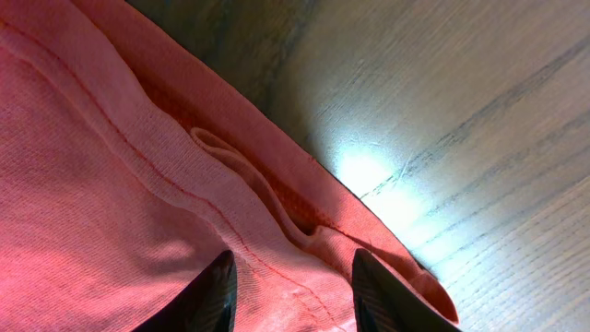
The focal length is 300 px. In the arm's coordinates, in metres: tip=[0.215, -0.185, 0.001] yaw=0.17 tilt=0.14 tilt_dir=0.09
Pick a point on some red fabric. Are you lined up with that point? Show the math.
Red fabric: pixel (142, 189)
Where the gripper would land: (290, 264)
Error right in the picture ≈ -0.042 m
Error up in the picture ≈ 0.028 m
Picture right, in the arm's axes = (cos(yaw), sin(yaw)) = (cos(0.17), sin(0.17)) = (0.986, 0.169)
Picture up, in the arm's axes = (-sin(yaw), cos(yaw)) = (-0.169, 0.986)
Move = error right × picture right + error up × picture up = -0.042 × (0.986, 0.169) + 0.028 × (-0.169, 0.986) = (-0.046, 0.021) m
New position = tip + move = (0.215, -0.185) + (-0.046, 0.021) = (0.169, -0.164) m
Length of the move = √((-0.046)² + 0.021²) = 0.051 m
Lined up (within 0.02 m)? 0.051 ≥ 0.02, so no
